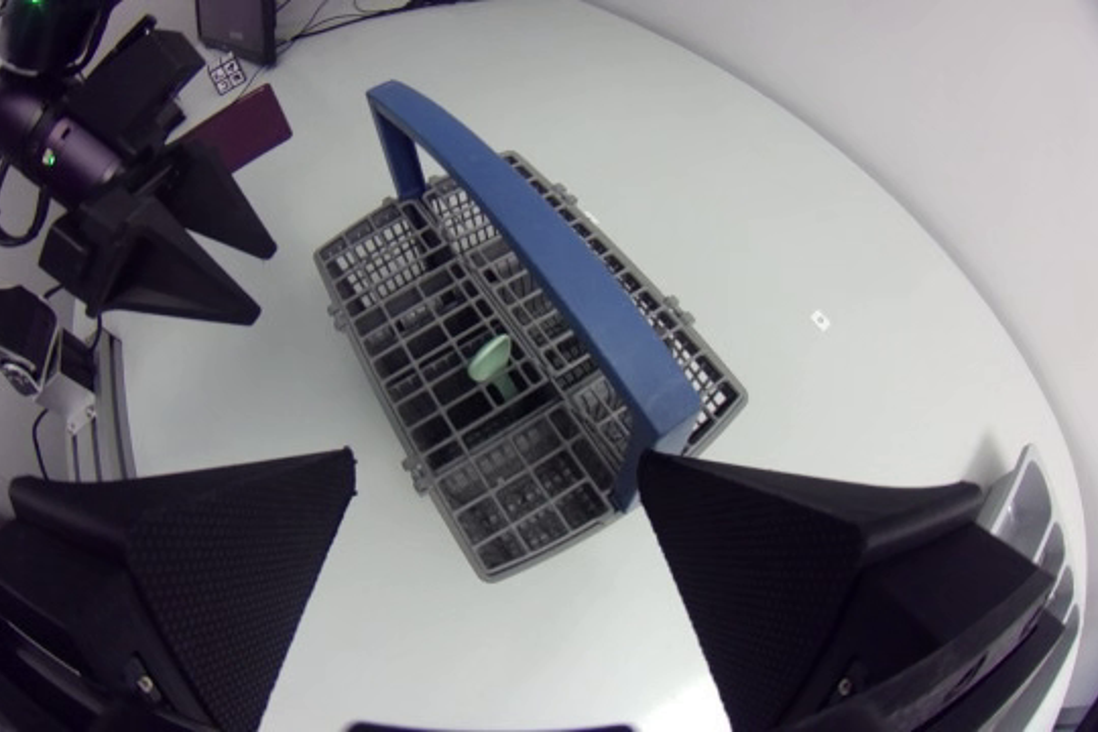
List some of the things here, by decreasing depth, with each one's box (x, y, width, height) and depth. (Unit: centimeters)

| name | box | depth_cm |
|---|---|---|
| black electronic device | [195, 0, 82, 65] | 66.1 |
| gray plastic tray | [315, 152, 431, 430] | 24.9 |
| green spoon | [468, 336, 48, 67] | 20.2 |

